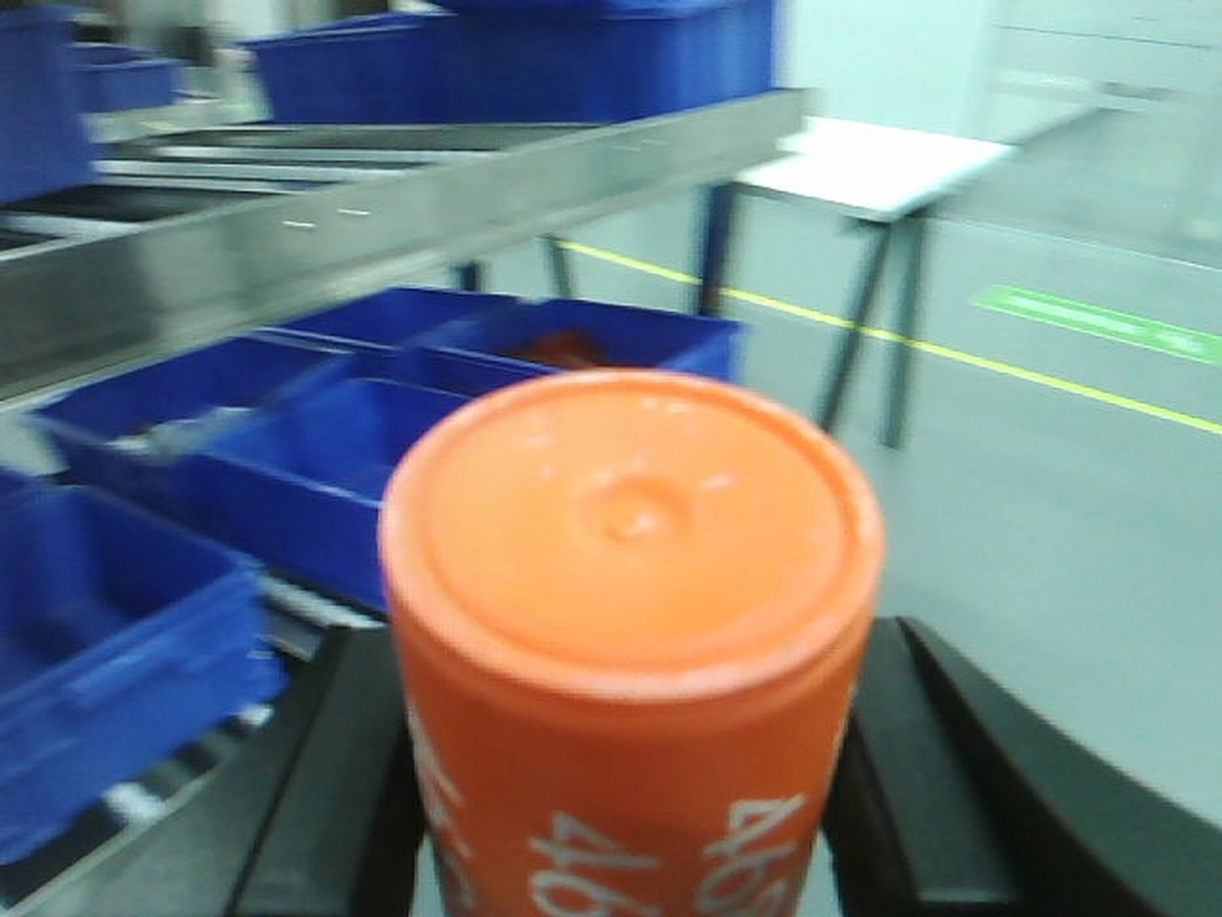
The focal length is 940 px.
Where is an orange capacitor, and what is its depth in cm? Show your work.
Position in the image: (631, 633)
Opposite edges: (396, 642), (865, 642)
Size in the image = 865 - 396 = 469 px
Real size ~ 4.1 cm
Distance from the camera = focal length * real size / size in the image = 940 * 4.1 / 469 = 8.2 cm
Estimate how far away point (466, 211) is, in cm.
97.7
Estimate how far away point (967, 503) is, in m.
2.165
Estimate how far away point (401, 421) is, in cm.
164.9
